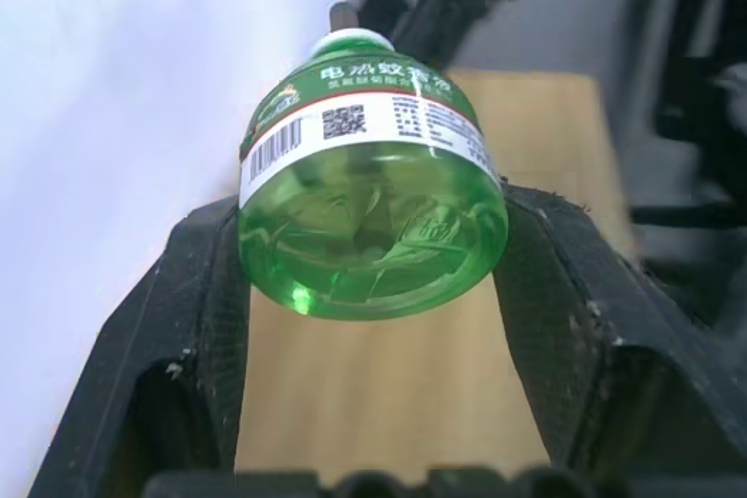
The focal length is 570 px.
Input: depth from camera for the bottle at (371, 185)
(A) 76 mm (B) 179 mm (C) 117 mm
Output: (A) 76 mm
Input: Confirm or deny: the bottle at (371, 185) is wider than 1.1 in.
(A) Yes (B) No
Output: (A) Yes
